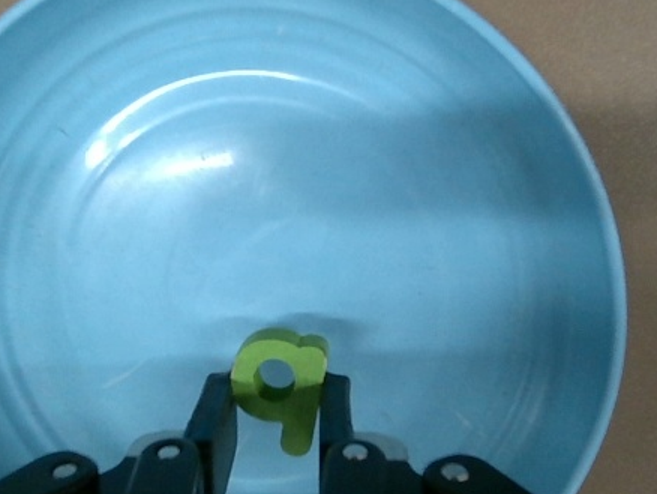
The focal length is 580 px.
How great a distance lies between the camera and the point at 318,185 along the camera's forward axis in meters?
0.169

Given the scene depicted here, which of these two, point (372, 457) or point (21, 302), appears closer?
point (372, 457)

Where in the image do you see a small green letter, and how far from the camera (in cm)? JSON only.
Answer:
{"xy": [281, 380], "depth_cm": 15.5}

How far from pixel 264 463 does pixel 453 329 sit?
72mm

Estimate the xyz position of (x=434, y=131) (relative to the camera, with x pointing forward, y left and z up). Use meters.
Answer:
(0.161, -0.029, 0.032)

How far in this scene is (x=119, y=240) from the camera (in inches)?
6.87

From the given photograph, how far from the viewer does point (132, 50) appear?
6.19 inches

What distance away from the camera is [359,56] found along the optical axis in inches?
6.16

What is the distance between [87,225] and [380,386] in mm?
101

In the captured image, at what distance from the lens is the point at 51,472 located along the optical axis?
109 millimetres

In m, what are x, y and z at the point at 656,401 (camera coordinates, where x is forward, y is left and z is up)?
(0.181, -0.099, -0.047)

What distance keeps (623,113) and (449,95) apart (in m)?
0.053

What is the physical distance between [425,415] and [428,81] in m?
0.098

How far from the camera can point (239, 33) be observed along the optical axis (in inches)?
6.16

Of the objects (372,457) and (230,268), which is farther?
(230,268)

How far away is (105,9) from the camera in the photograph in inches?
5.83

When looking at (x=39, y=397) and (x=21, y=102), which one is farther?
(x=39, y=397)

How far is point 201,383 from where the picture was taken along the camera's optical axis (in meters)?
0.181
